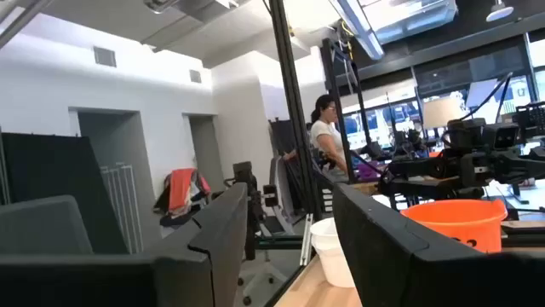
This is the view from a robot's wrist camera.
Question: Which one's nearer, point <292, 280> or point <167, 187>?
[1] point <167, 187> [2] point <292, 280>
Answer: 2

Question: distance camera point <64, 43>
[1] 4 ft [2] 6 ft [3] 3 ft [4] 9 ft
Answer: 4

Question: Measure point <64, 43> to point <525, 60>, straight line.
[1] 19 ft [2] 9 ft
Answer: 1

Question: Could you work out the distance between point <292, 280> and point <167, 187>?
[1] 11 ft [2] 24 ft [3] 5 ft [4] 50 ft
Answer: 1

